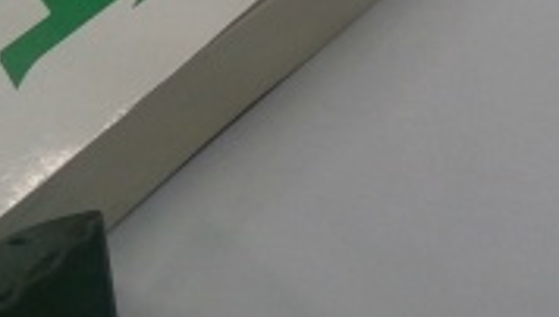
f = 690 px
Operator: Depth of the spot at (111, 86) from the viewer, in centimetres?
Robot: Looks like 9.8cm.
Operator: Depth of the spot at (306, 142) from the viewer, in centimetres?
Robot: Looks like 11.2cm.
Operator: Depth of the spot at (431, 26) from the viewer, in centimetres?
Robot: Looks like 12.1cm.
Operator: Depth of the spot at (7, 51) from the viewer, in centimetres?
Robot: Looks like 10.4cm.
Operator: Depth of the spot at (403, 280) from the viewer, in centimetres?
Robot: Looks like 9.8cm.
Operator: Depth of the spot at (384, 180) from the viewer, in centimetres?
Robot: Looks like 10.7cm.
